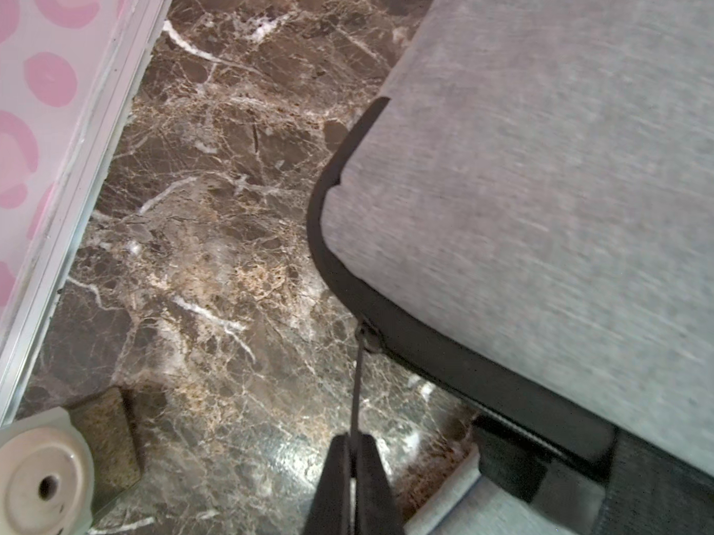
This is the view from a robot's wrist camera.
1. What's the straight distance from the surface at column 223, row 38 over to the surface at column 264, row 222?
0.114 metres.
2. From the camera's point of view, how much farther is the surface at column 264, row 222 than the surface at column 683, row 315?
0.105 metres.
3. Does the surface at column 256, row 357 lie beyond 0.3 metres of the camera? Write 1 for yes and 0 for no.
0
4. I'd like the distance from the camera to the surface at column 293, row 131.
0.206 metres.
